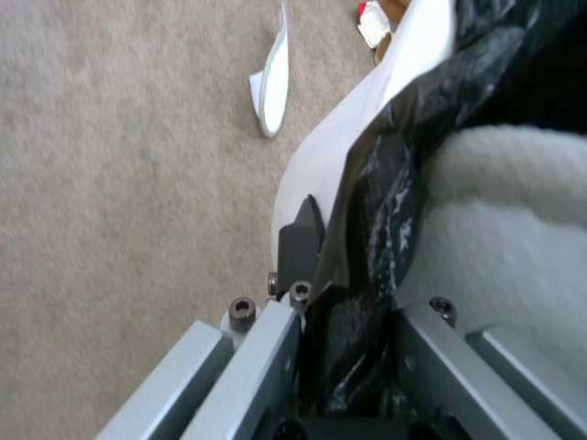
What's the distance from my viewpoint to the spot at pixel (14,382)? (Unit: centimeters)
27.5 cm.
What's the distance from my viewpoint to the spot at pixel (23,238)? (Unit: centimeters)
31.5 cm.
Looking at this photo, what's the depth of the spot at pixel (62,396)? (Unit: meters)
0.286 m.
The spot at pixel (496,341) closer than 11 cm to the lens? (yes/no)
Yes.
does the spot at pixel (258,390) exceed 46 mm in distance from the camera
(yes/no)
Yes.
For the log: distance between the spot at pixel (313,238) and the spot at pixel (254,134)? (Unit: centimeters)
42.7 cm.
